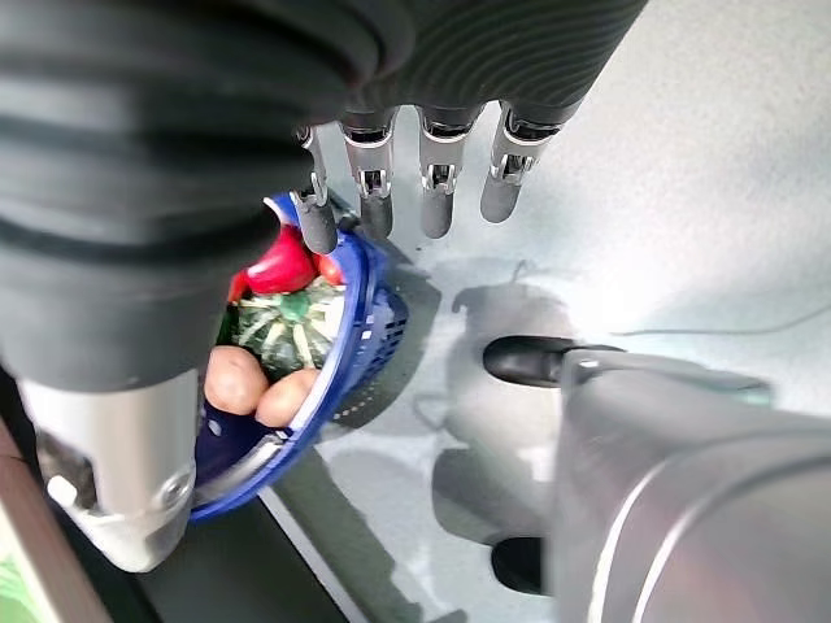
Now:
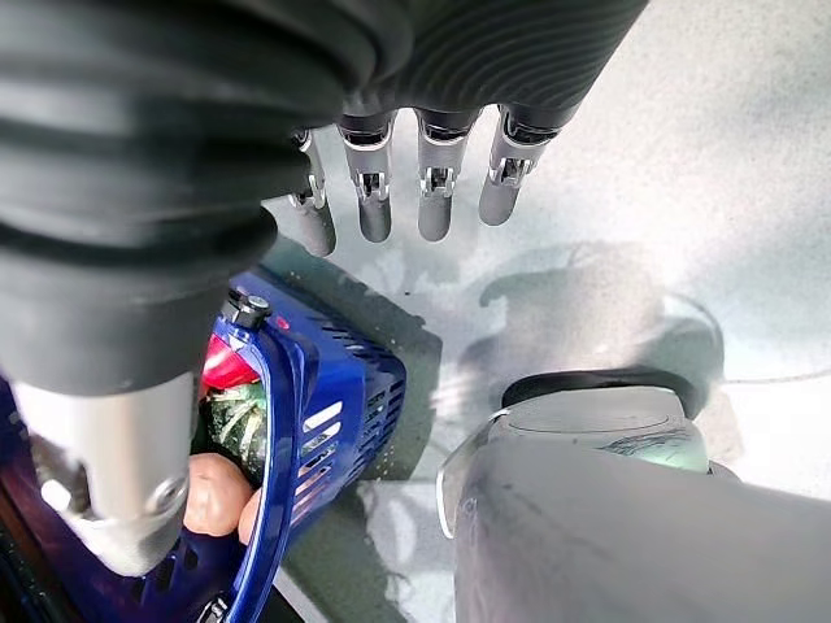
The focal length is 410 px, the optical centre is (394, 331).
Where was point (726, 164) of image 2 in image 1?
[704, 190]
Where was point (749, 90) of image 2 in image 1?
[736, 133]
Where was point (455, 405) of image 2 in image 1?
[443, 350]
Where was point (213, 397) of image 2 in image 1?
[241, 303]
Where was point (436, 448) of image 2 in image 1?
[420, 384]
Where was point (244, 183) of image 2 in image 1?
on the gripper
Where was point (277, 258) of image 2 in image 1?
hidden
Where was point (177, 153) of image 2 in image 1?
on the gripper
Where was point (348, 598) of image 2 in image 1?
[315, 504]
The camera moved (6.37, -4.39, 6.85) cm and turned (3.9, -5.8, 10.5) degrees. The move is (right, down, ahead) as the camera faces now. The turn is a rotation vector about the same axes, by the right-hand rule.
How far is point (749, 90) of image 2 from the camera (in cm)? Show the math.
Same point in image 1: (736, 133)
Lens distortion: small
Corrected for the turn = (736, 133) rotated by (-3.9, 5.8, -10.5) degrees = (755, 85)
Disparity in x = 755 − 749 = 6 px, too small to triangulate
Depth by eye ≈ 41.3 cm
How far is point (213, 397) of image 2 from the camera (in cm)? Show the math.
Same point in image 1: (241, 303)
Lens distortion: small
Corrected for the turn = (241, 303) rotated by (-3.9, 5.8, -10.5) degrees = (287, 355)
Disparity in x = 287 − 213 = 74 px
Pixels from centre = 287 − 394 = -107 px
Depth = (focal length × move right − pixels from centre × move ahead) ÷ disparity = (410 × 6.37 − (-107) × 6.85) ÷ 74 = (2611.7 − (-732.95)) ÷ 74 = 3344.65 ÷ 74 = 45.2 cm
